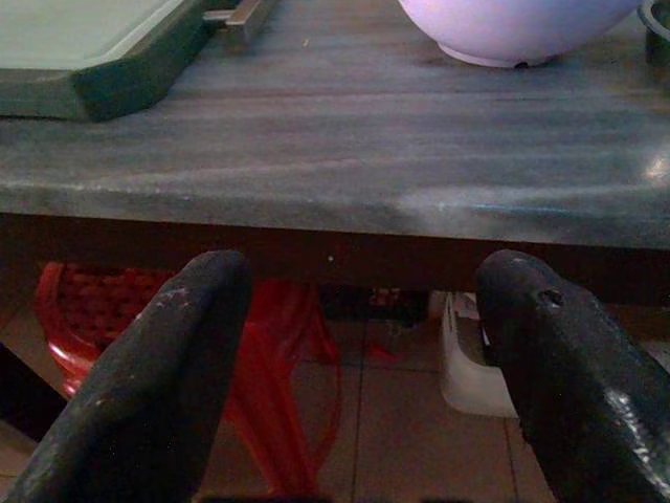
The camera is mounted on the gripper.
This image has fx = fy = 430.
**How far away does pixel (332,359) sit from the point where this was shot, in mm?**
Around 894 millimetres.

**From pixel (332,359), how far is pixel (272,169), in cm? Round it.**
I get 75 centimetres.

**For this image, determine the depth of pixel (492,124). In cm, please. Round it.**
21 centimetres.

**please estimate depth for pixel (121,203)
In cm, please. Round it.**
Pixel (121,203) sits about 18 centimetres away.

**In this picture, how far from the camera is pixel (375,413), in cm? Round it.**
The depth is 84 centimetres.

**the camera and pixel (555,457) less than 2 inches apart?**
No.

